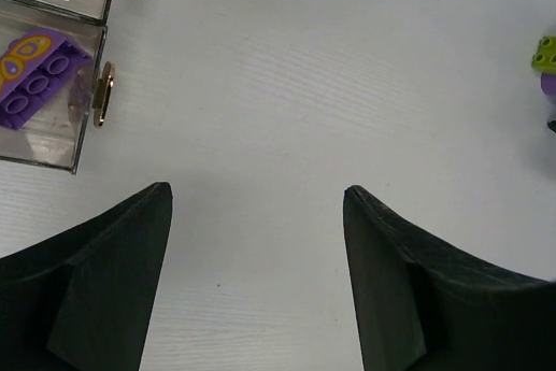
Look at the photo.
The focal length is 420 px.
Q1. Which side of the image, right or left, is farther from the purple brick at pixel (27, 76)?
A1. right

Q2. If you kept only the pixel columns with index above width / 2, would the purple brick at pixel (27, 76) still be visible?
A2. no

